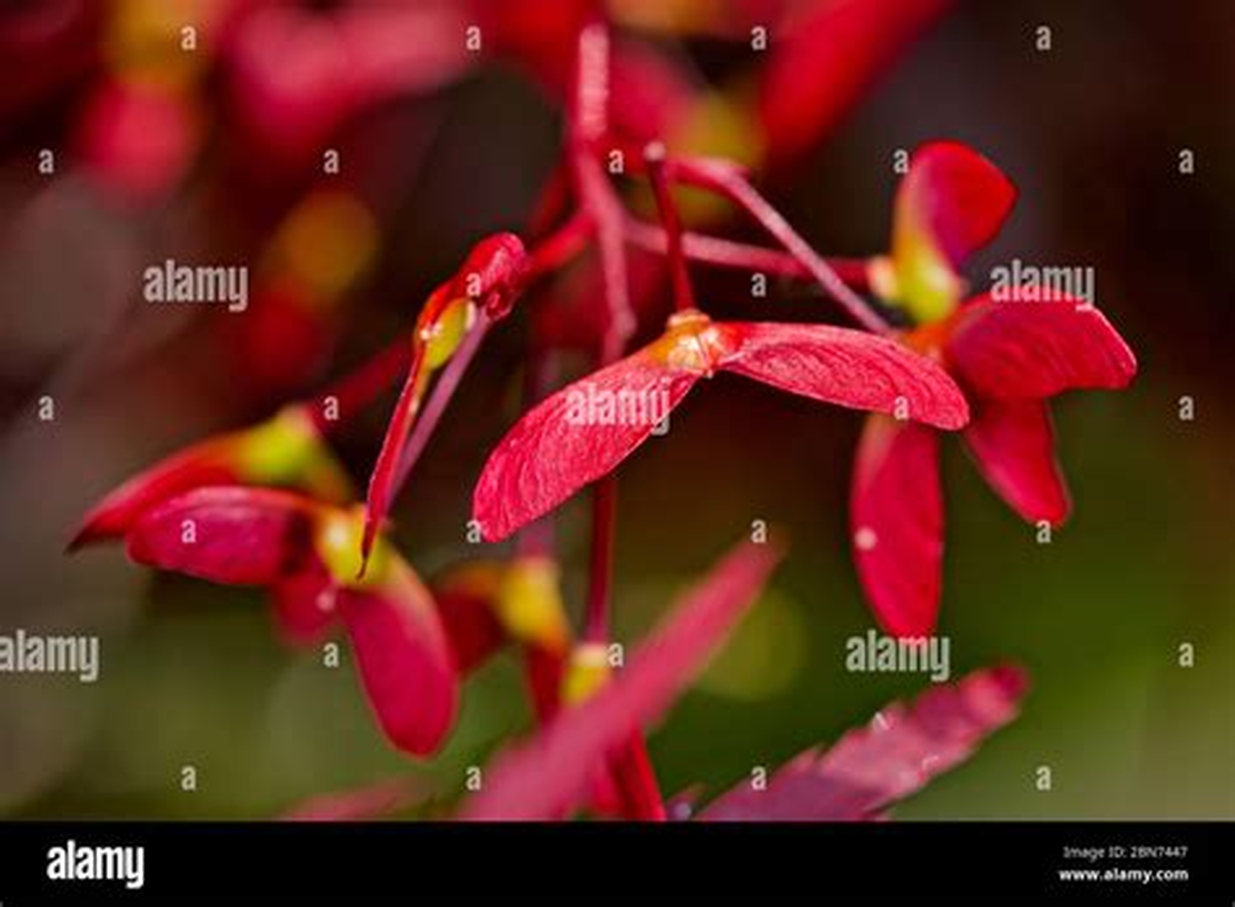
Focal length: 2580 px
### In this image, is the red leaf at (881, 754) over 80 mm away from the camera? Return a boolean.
True

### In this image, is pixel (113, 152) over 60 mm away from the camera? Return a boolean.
True

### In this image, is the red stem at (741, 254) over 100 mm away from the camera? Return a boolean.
True

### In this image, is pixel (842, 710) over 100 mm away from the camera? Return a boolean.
True

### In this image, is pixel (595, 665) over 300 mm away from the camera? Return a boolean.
False

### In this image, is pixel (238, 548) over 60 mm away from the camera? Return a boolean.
True

